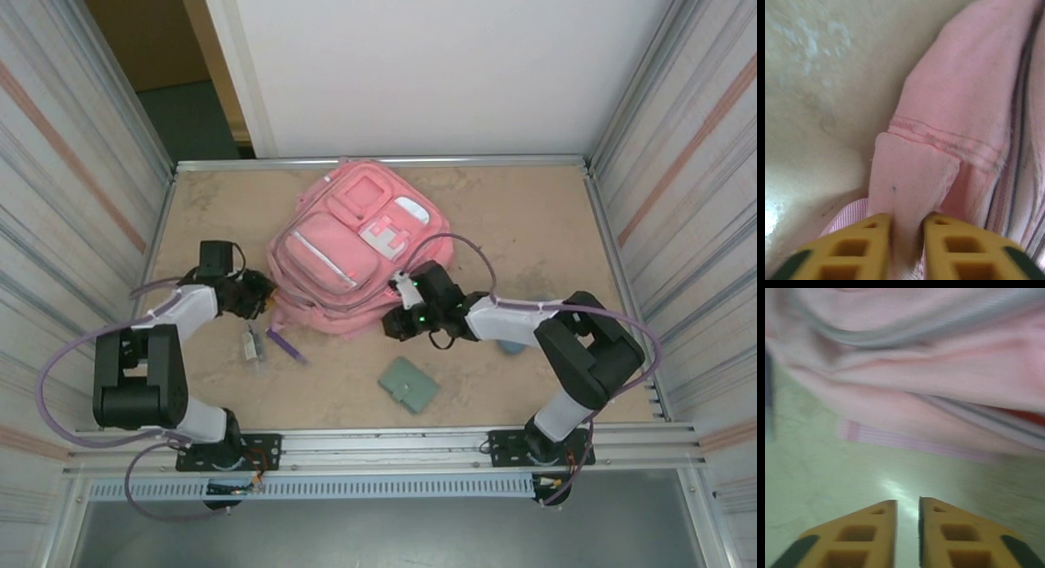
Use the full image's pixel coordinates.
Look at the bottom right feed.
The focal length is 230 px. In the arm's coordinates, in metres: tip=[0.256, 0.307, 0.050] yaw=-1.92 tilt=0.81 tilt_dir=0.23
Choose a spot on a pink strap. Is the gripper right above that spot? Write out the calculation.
Pink strap: at (915, 443)
Going straight down, the gripper lands at: (944, 503)
Gap right in the picture: about -0.017 m
Gap up in the picture: about 0.034 m
Picture right, in the arm's axes = (cos(yaw), sin(yaw)) = (cos(-1.92), sin(-1.92)) = (-0.342, -0.940)
Picture up, in the arm's axes = (-sin(yaw), cos(yaw)) = (0.940, -0.342)
Move = gap right * picture right + gap up * picture up = -0.017 * (-0.342, -0.940) + 0.034 * (0.940, -0.342) = (0.038, 0.004) m
New position = tip + move = (0.256, 0.307) + (0.038, 0.004) = (0.294, 0.311) m
Distance to move = sqrt(0.038^2 + 0.004^2) = 0.038 m
Lined up (within 0.02 m)? 0.038 >= 0.02, so no
